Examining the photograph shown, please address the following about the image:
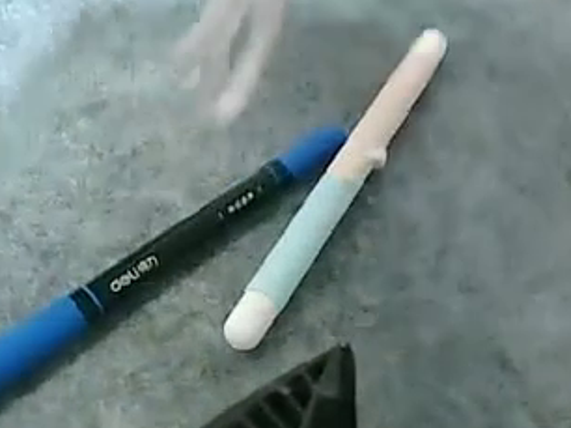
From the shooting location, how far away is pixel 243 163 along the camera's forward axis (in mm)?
271

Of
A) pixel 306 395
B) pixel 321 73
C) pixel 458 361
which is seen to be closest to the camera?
pixel 306 395

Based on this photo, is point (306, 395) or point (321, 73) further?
point (321, 73)

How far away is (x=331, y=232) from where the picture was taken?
248mm

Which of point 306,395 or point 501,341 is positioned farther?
point 501,341

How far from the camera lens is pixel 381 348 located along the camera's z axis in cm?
23.1

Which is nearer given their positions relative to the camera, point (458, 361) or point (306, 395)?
point (306, 395)

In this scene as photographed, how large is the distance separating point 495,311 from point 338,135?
75 millimetres

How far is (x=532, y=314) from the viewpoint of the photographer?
0.759 ft

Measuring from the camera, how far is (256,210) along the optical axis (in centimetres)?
25.9

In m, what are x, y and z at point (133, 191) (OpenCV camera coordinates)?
(-0.046, -0.007, 0.269)

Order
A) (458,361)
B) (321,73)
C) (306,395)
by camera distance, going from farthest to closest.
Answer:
(321,73) > (458,361) > (306,395)

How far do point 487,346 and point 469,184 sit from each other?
0.055 m

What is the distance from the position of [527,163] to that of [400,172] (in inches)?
1.61

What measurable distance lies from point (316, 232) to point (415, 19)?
102 mm

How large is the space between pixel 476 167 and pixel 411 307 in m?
0.054

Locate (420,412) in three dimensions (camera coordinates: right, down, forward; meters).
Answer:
(0.035, 0.052, 0.220)

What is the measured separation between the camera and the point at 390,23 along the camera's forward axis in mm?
300

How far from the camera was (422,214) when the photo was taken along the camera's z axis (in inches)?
9.99

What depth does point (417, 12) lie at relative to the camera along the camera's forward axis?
0.302 m

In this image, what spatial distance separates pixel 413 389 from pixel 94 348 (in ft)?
0.287

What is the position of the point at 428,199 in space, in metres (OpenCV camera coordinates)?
(0.044, -0.005, 0.257)

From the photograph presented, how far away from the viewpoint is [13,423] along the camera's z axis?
0.763 ft
